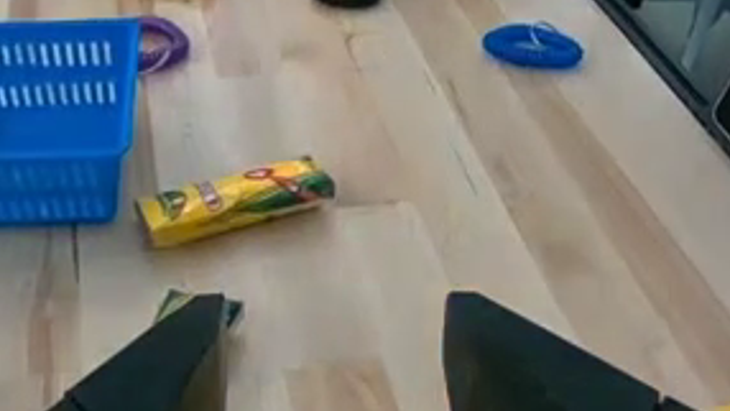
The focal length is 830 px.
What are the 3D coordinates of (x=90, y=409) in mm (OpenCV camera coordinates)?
(-24, 18, 70)

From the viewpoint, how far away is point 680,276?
41.9cm

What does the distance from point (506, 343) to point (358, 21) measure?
0.489 metres

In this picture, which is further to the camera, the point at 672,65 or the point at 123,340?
the point at 672,65

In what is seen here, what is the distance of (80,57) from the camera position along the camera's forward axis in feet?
1.468

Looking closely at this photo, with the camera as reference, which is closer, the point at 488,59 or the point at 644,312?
the point at 644,312

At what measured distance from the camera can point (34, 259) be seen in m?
0.390

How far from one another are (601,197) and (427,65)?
5.58 inches

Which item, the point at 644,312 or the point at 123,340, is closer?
the point at 123,340

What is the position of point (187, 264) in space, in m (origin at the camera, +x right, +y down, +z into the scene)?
(-0.087, 0.029, 0.397)

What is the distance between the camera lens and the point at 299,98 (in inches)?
19.55

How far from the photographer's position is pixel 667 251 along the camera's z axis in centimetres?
43.0

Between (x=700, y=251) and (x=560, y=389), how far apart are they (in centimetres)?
38.0

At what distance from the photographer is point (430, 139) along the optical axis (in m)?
0.478

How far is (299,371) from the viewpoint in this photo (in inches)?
14.26

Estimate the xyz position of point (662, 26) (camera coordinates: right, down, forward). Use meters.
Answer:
(0.706, -0.432, 2.069)

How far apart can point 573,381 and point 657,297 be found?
0.349 m

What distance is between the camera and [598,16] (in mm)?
582

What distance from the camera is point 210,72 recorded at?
0.506 meters

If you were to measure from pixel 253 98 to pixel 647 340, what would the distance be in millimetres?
252

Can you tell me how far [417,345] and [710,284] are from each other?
0.149 m

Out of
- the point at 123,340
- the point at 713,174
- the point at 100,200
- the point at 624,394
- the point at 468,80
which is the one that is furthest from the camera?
the point at 468,80

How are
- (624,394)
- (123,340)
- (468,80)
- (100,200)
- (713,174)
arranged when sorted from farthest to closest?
(468,80) > (713,174) > (100,200) > (123,340) > (624,394)
